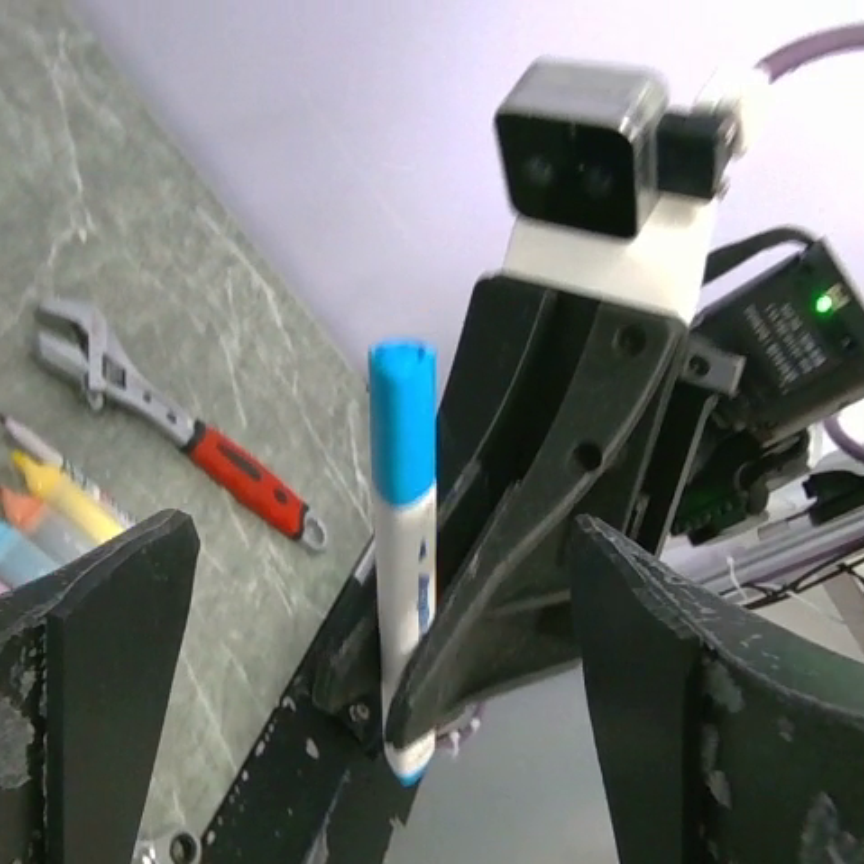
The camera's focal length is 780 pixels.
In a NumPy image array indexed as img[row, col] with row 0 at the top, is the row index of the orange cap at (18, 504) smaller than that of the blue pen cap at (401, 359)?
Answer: No.
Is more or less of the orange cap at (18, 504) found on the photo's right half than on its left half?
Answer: Less.
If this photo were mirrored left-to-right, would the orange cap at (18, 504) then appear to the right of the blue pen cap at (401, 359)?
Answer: Yes.
